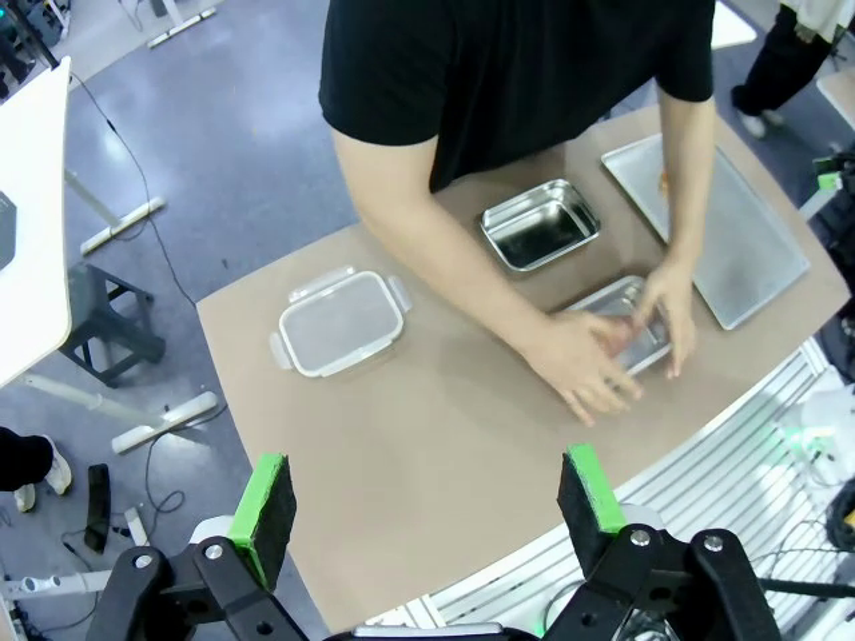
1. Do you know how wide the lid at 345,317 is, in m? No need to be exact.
I'd estimate 0.21 meters.
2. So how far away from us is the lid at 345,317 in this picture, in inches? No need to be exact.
About 30 inches from the camera.
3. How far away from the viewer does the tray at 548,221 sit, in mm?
Approximately 827 millimeters.
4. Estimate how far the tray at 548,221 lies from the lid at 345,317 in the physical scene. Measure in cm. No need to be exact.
They're about 39 centimeters apart.
